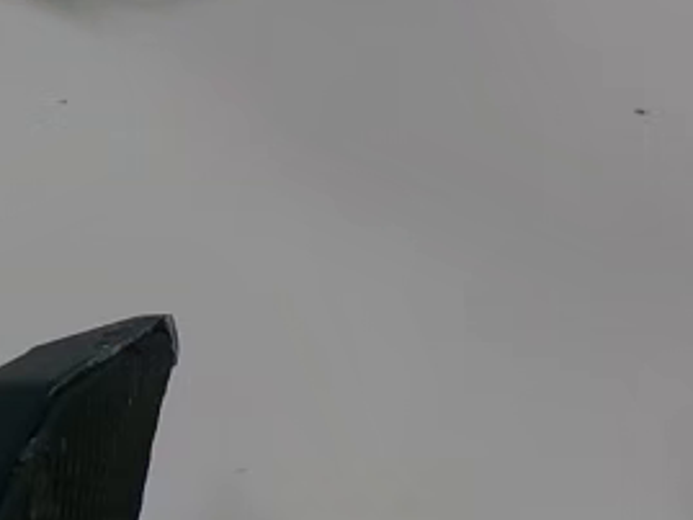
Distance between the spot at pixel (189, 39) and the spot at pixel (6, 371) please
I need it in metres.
0.156 m.
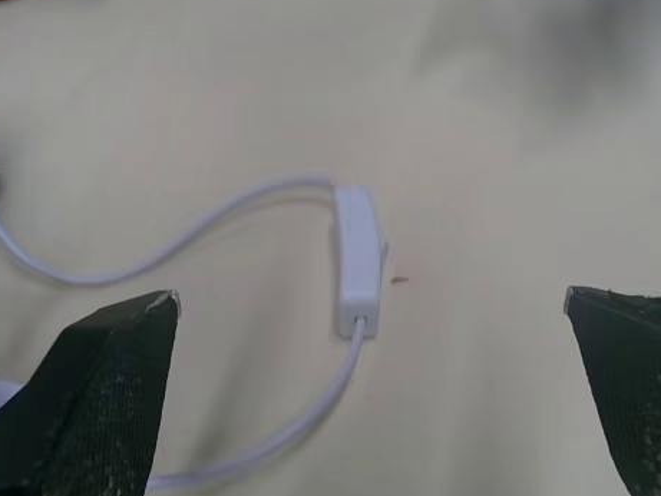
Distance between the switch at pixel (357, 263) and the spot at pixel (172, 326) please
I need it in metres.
0.104 m.
